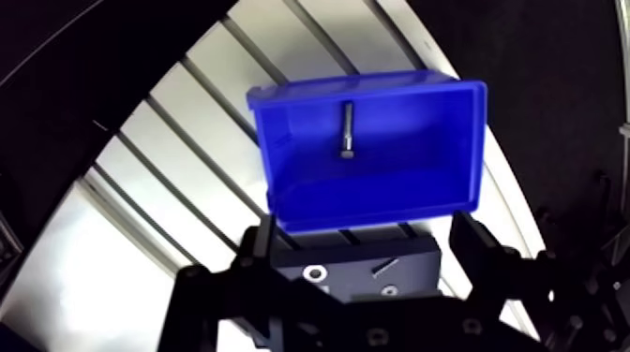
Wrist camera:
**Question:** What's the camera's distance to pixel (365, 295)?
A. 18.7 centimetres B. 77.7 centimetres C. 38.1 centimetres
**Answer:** C. 38.1 centimetres

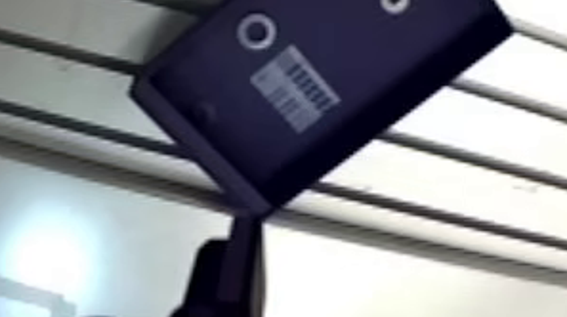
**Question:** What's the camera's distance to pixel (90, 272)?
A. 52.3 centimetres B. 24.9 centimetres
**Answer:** A. 52.3 centimetres

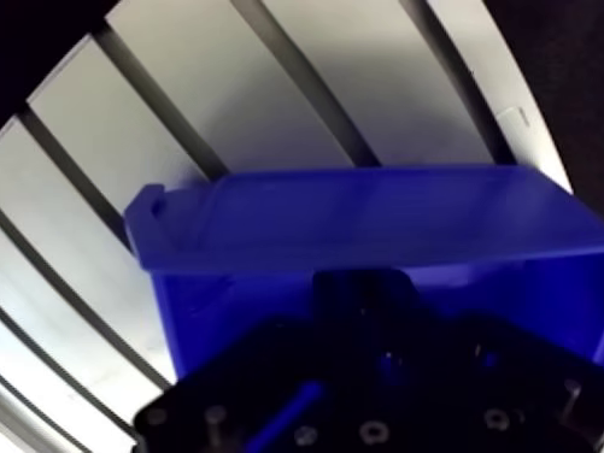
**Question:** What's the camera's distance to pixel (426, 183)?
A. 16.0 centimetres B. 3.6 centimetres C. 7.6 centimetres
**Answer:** A. 16.0 centimetres

